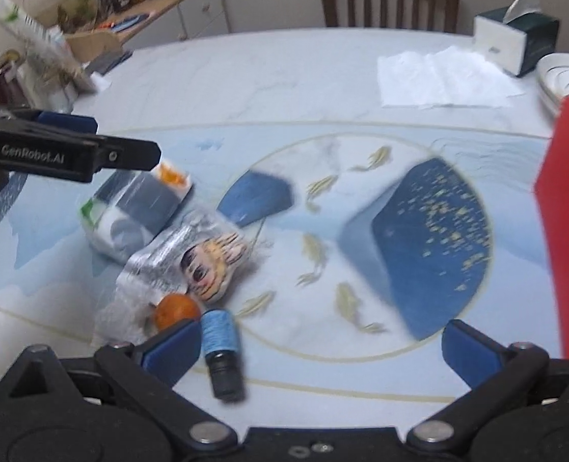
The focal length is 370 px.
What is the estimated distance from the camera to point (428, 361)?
0.23 m

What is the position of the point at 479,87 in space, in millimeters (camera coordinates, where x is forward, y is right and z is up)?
(427, 252, 192)

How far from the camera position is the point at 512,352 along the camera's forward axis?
81 millimetres

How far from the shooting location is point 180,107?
1.677ft

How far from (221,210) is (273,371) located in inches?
6.60

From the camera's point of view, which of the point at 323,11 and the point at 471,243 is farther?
the point at 323,11

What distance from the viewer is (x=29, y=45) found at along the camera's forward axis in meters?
0.50

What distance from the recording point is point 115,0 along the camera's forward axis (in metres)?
0.96

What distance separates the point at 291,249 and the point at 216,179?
12.8 cm

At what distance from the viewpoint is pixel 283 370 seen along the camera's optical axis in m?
0.25

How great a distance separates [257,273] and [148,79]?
1.573ft

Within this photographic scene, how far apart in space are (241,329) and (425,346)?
0.438 feet

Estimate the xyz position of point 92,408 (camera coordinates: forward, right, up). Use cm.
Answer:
(5.7, -3.5, -3.1)

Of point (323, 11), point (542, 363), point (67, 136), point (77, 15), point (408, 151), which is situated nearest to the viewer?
point (542, 363)

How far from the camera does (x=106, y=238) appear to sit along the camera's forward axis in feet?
1.04

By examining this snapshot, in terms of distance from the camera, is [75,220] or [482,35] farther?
[482,35]

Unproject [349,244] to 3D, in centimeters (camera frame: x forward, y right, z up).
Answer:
(30.7, 5.3, -1.1)

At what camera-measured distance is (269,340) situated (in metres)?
0.27

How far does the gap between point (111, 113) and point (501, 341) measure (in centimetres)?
60.3

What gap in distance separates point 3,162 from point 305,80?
428mm

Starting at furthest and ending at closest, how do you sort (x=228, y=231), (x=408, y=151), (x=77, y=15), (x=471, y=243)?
(x=77, y=15)
(x=408, y=151)
(x=228, y=231)
(x=471, y=243)

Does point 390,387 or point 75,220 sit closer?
point 390,387

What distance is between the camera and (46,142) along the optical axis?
0.505 ft
